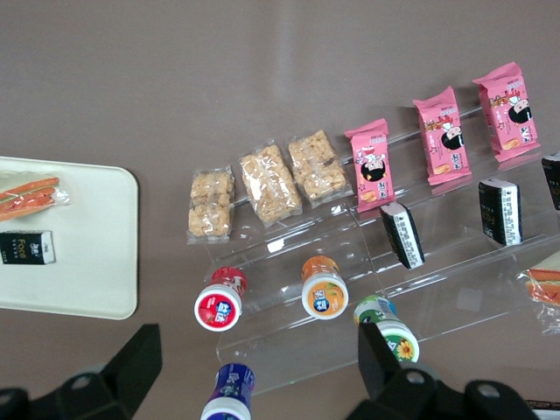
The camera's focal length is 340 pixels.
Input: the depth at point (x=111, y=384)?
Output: 103 millimeters
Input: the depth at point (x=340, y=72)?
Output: 507 millimeters
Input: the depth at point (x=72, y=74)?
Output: 521 millimeters
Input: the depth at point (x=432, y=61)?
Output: 499 millimeters
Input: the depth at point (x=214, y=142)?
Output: 532 millimeters
